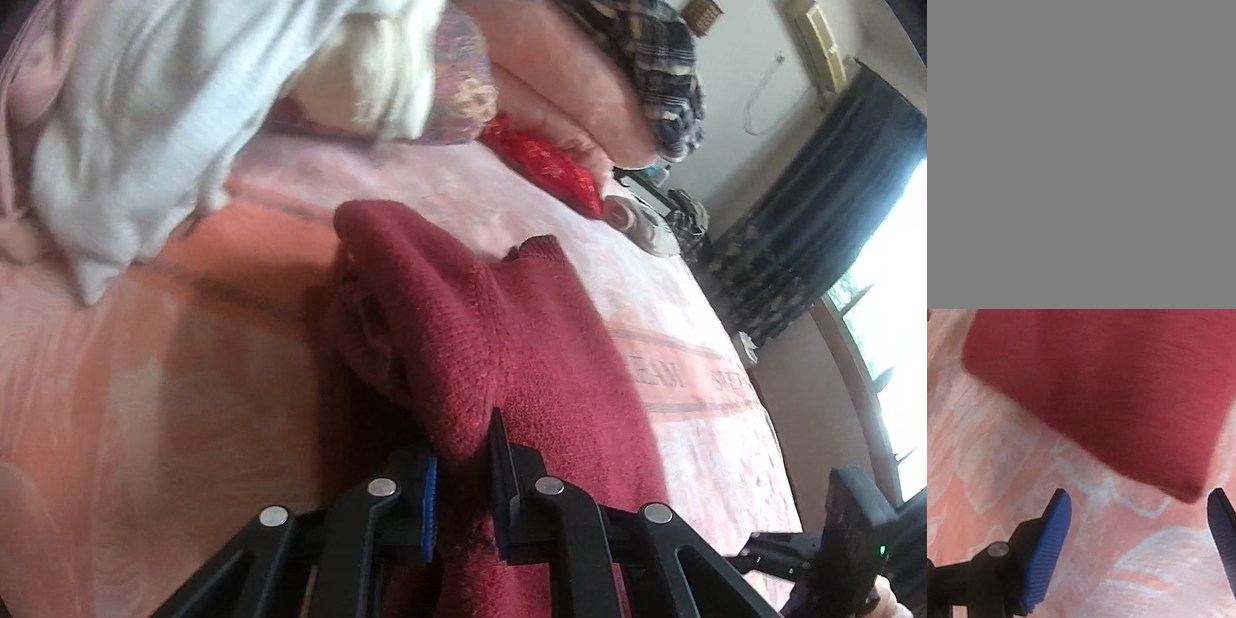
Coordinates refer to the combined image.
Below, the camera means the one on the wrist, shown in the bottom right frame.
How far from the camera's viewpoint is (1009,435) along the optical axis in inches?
9.98

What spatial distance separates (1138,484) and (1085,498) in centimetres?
3.9

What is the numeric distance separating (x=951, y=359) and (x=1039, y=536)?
363 millimetres

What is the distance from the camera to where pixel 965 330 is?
1.226 feet

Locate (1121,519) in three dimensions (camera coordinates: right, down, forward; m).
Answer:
(0.024, 0.036, 0.181)

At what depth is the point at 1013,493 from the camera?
0.232m

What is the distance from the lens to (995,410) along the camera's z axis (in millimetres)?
274

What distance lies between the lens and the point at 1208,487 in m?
0.162

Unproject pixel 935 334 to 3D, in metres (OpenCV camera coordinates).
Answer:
(-0.282, -0.221, 0.441)

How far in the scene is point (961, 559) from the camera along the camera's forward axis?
0.803 feet

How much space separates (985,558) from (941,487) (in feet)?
0.776

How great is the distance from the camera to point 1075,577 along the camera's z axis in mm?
183

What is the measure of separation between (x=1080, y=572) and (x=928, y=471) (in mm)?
228

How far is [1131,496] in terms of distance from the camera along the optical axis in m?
0.181

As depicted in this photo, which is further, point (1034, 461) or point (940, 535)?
point (940, 535)

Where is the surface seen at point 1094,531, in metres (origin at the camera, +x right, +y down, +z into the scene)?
(0.007, 0.045, 0.188)

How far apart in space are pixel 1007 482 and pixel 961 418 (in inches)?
4.49

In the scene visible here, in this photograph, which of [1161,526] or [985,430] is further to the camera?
[985,430]

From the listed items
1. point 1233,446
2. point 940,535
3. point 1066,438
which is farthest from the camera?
point 940,535

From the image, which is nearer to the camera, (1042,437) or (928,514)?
(1042,437)

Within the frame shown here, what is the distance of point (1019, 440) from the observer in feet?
0.806

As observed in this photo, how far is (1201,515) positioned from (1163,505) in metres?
0.024

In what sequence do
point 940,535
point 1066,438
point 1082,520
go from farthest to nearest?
1. point 940,535
2. point 1066,438
3. point 1082,520
